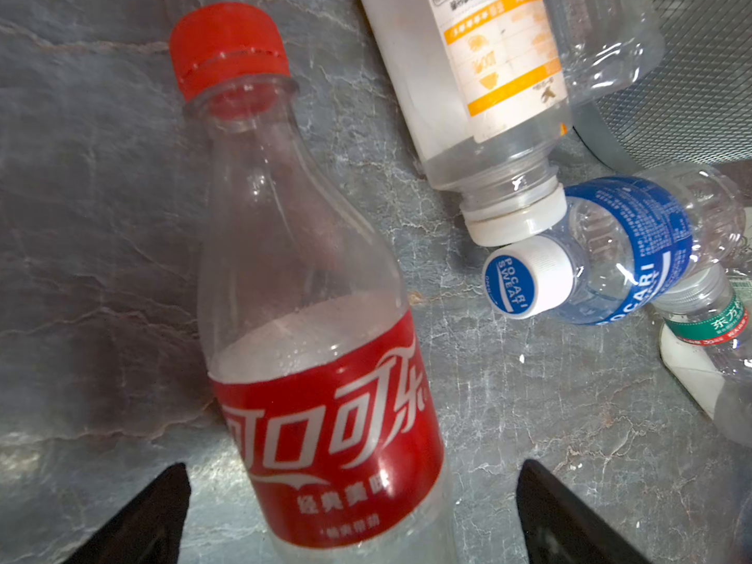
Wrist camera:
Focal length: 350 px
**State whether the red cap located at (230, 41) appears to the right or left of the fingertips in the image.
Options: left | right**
left

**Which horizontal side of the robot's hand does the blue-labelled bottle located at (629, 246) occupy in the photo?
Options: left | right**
right

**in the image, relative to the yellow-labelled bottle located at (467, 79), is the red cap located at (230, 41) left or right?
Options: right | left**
left

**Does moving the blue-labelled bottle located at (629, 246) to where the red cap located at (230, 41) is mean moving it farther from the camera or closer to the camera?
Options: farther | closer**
closer

